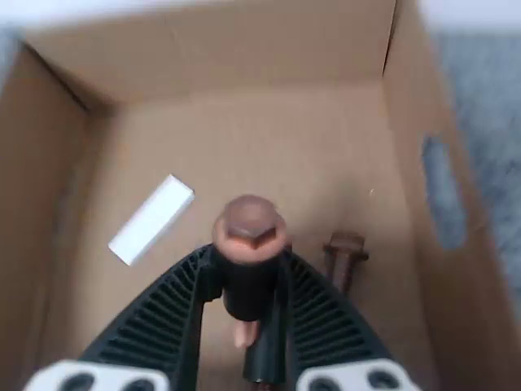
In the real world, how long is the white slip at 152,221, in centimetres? around 5 centimetres
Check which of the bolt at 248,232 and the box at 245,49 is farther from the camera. the box
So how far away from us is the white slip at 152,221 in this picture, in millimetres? around 201 millimetres
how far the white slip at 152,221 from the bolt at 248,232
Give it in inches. around 5 inches
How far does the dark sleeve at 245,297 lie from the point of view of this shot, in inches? around 5 inches
